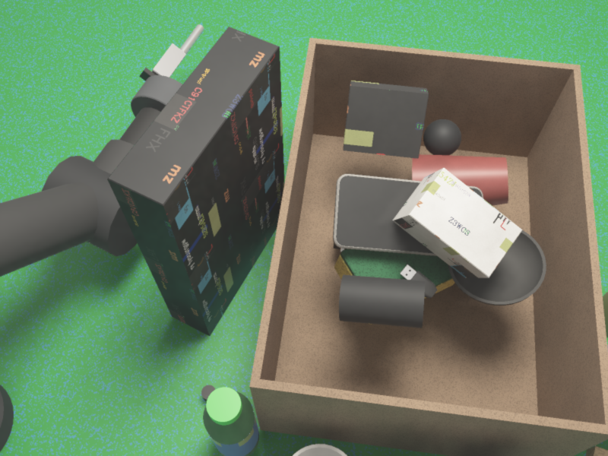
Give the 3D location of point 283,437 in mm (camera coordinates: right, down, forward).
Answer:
(-21, 221, 691)

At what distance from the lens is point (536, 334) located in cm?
73.6

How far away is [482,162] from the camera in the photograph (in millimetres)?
711

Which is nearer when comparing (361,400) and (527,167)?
(361,400)

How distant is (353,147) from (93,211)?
0.286 meters

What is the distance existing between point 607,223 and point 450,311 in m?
0.242

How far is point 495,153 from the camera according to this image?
866 millimetres

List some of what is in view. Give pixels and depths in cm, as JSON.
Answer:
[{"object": "box", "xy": [457, 225], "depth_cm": 59.6}, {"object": "bottle", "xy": [231, 422], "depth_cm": 57.2}]

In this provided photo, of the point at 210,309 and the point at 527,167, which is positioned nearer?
the point at 210,309

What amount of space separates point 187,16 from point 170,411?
1.943 ft

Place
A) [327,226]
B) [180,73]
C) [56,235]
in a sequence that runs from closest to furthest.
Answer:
[56,235] < [327,226] < [180,73]

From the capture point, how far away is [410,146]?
72.1 centimetres

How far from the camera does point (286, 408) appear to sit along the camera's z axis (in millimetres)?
595

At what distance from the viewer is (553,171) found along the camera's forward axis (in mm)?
745

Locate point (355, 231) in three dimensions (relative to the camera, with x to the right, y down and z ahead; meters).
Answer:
(0.050, 0.003, 0.643)

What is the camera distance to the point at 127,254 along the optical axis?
794 millimetres

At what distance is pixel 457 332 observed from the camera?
0.745 m

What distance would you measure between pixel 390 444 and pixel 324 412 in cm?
12.5
